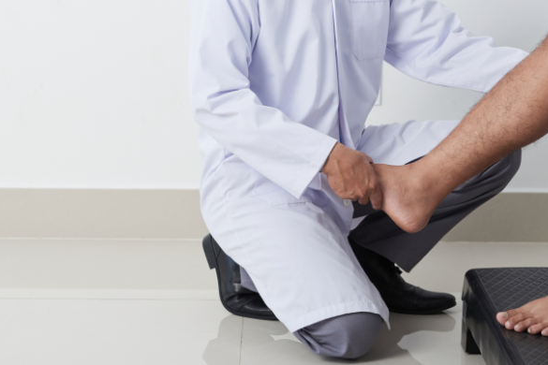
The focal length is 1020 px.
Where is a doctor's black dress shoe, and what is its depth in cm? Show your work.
Position in the image: (399, 286)
Edges: (349, 245), (440, 312)
Span in the image = √((440 - 349)² + (312 - 245)²) = 113 px
Physical span ≈ 22.0 cm
Depth = focal length × physical span / span in the image = 1020 × 22.0 / 113 = 198.6 cm
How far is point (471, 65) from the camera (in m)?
1.958
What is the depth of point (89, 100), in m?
2.372
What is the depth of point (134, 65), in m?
2.345
